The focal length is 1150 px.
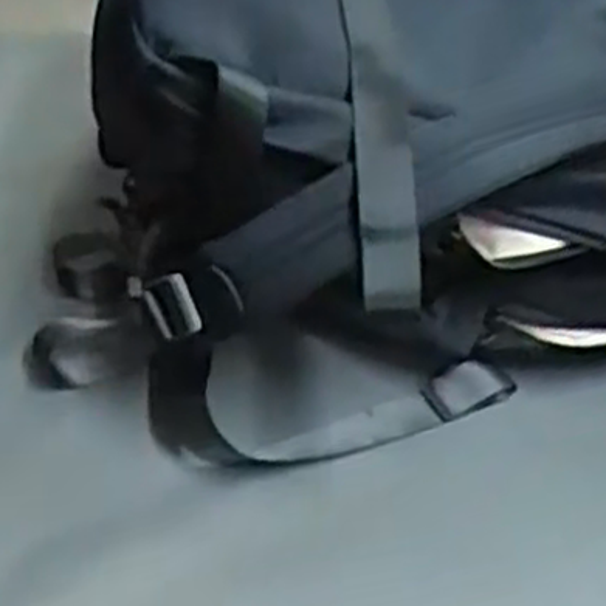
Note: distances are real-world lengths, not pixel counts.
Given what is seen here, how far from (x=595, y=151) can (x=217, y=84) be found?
187 millimetres

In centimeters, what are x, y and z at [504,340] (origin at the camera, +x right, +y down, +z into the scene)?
(10.9, 2.0, 62.3)

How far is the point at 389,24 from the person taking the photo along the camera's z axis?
59.1 cm

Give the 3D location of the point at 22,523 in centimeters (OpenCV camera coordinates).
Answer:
(-13.2, 10.4, 55.5)

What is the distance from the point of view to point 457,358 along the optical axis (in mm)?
624

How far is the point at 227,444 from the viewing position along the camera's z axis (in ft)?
1.914

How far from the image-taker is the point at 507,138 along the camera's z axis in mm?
563

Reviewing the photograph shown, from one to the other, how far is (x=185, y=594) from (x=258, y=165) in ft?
0.663

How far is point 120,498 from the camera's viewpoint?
563 mm

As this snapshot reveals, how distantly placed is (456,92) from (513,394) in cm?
16.7

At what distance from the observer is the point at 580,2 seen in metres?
0.662

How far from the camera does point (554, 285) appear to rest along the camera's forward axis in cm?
62.5

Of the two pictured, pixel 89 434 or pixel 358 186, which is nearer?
pixel 358 186

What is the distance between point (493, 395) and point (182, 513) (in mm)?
178

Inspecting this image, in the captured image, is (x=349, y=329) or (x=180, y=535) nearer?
(x=180, y=535)

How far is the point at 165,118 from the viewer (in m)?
0.580

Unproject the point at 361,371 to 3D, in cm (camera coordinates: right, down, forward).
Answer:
(3.2, 3.7, 62.1)

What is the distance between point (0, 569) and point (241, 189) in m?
0.209

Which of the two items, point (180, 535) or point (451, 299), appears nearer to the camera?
point (180, 535)

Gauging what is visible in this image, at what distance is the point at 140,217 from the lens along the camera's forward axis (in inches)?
25.86

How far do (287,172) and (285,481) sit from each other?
15.2 centimetres
